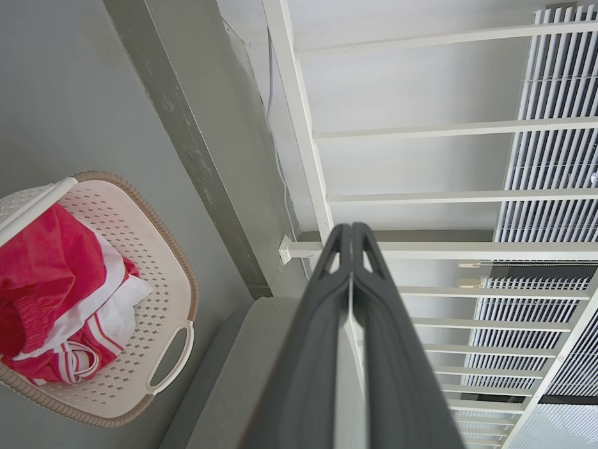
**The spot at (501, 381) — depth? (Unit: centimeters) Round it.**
Approx. 121 centimetres

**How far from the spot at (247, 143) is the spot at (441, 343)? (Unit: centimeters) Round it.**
Approx. 114 centimetres

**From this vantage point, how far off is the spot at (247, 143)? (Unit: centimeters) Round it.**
Approx. 85 centimetres

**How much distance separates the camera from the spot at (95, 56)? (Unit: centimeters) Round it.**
Approx. 53 centimetres

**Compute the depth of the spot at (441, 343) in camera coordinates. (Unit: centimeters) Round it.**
Approx. 130 centimetres

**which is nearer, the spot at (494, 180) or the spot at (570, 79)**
The spot at (570, 79)

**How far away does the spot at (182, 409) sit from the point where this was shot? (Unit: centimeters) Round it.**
Approx. 64 centimetres

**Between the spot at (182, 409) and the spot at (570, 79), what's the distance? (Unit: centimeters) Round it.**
Approx. 103 centimetres

